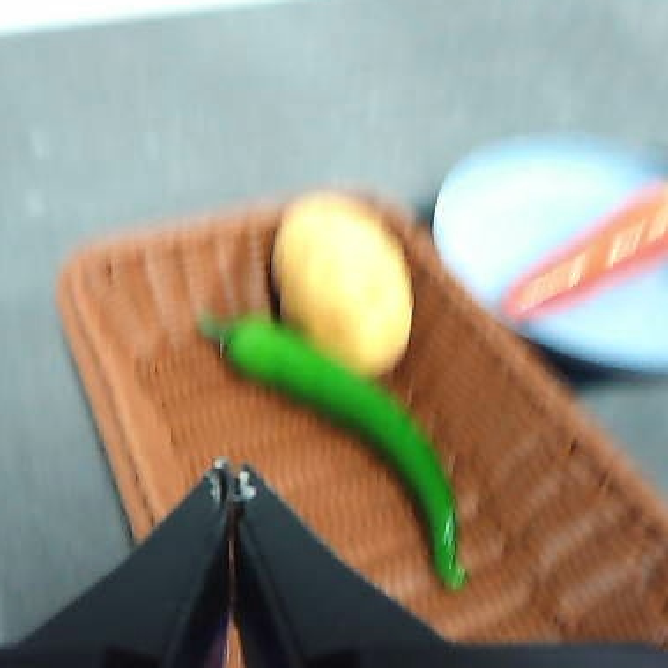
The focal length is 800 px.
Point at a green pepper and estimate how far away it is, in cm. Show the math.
Pixel: (263, 348)
Opposite edges: (250, 316), (456, 528)
Apparent size = √((456 − 250)² + (528 − 316)²) = 296 px
True size ≈ 14.0 cm
Distance from the camera = focal length × true size / apparent size = 800 × 14.0 / 296 = 37.8 cm
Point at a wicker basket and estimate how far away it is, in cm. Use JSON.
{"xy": [577, 554], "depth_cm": 33.2}
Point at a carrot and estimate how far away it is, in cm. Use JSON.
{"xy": [647, 231], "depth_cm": 49.6}
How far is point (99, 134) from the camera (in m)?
0.601
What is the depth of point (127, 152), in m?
0.587
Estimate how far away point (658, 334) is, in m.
0.462
